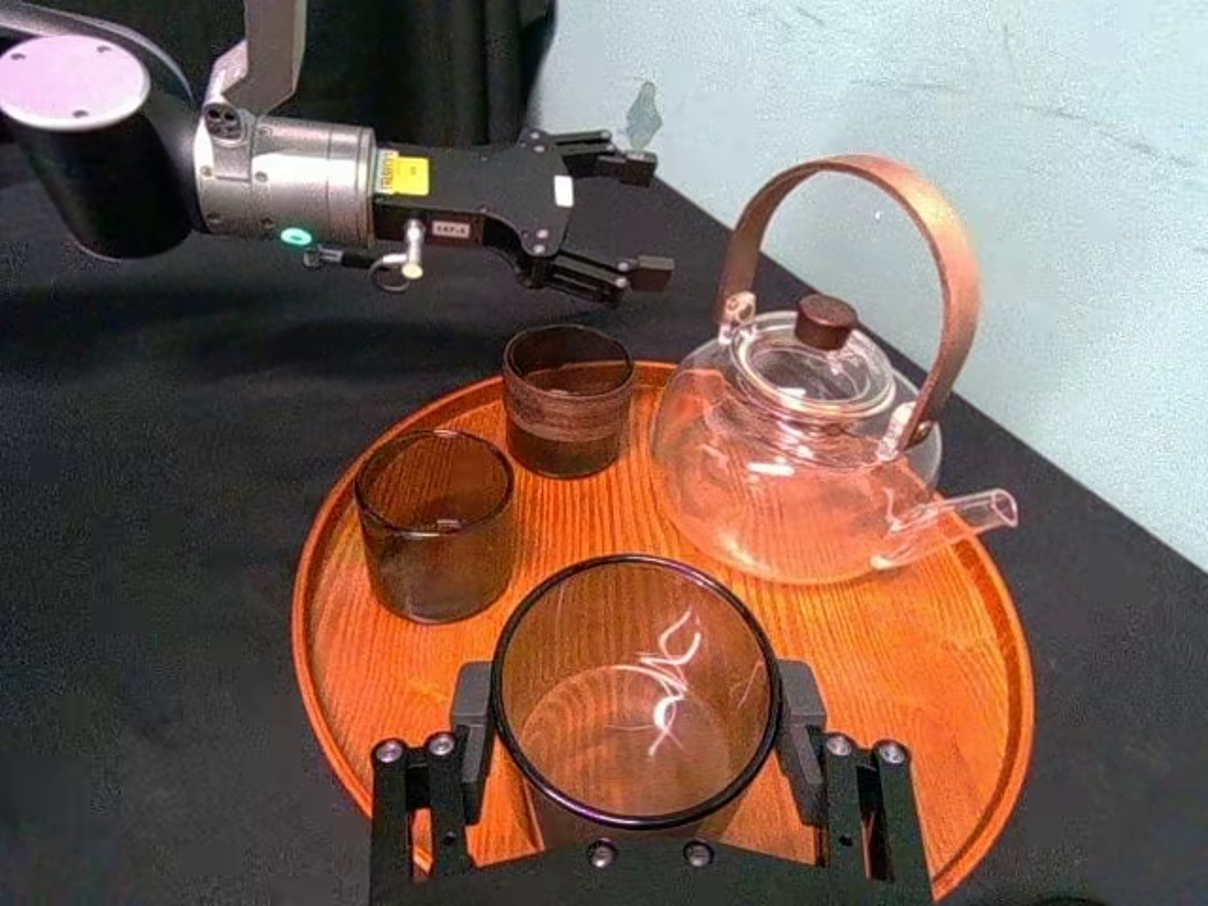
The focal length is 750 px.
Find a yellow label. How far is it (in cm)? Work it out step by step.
Pixel: (401, 174)
Edge pixels: (380, 172), (429, 175)
Size in pixels = √((429 − 380)² + (175 − 172)²) = 49 px
True size ≈ 2.3 cm
Depth = focal length × true size / size in pixels = 750 × 2.3 / 49 = 35.2 cm
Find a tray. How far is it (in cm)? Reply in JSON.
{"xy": [916, 652], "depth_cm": 33.9}
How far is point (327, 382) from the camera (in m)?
0.462
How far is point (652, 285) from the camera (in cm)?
38.2
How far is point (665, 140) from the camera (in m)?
0.778
